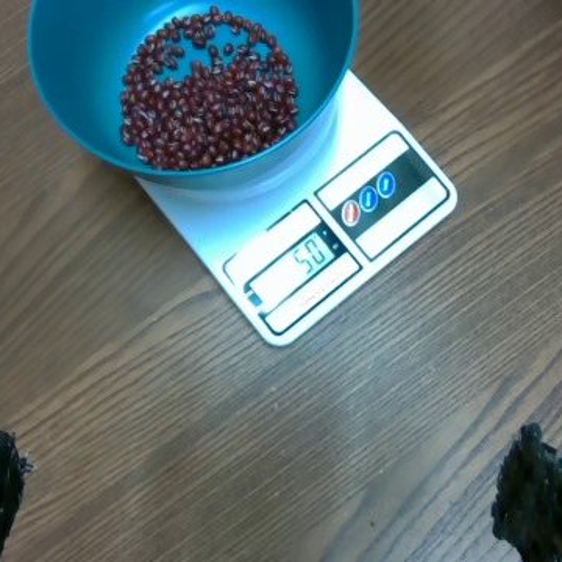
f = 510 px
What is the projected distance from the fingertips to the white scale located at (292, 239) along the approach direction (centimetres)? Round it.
22 cm.
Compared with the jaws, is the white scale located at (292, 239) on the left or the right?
Right.
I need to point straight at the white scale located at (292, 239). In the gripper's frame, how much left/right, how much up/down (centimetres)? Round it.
1 cm right / 4 cm down.
